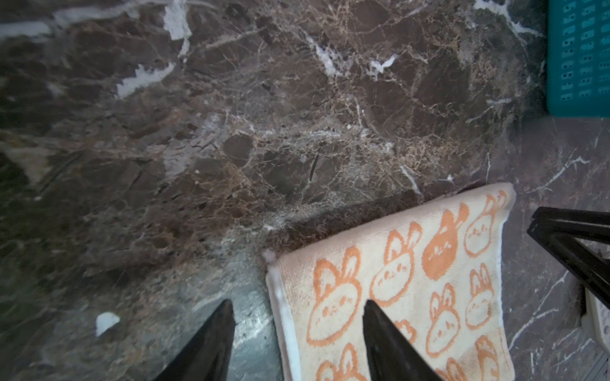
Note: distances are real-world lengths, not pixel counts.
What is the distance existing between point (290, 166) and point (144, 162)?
3.01 inches

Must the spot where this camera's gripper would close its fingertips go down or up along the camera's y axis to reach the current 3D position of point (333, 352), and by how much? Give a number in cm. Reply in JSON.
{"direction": "down", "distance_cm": 5.6}

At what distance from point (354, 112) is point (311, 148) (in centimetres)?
4.2

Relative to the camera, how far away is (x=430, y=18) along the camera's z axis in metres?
0.173

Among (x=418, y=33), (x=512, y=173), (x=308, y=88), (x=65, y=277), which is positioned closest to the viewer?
(x=65, y=277)

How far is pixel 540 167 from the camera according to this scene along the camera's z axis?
10.58 inches

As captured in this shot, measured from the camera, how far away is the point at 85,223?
0.319ft

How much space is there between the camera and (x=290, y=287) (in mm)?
122

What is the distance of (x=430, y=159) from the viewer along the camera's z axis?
186mm

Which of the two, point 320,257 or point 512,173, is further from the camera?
point 512,173

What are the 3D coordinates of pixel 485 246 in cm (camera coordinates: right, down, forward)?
(19.8, 5.5, 22.3)

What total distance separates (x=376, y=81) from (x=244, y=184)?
11.8 cm

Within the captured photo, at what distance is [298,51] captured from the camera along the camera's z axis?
131 mm

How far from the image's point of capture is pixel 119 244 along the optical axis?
103 mm

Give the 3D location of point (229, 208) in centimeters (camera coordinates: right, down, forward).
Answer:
(-3.8, 1.0, 12.2)

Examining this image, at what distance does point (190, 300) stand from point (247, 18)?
14.9 cm

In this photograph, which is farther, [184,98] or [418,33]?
[418,33]

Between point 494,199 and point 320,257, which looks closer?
point 320,257

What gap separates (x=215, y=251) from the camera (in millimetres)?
121

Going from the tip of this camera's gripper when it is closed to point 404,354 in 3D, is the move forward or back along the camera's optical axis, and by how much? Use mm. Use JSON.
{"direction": "back", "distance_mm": 31}

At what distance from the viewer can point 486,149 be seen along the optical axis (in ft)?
0.718

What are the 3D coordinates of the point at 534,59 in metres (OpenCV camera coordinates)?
(0.269, -0.138, 0.241)

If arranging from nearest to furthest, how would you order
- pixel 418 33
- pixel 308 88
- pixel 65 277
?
1. pixel 65 277
2. pixel 308 88
3. pixel 418 33

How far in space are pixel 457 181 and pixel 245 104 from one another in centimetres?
20.5

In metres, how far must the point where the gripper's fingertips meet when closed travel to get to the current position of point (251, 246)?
0.048

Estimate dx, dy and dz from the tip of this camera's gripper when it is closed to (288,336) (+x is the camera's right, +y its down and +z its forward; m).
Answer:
(-0.004, 0.028, 0.030)
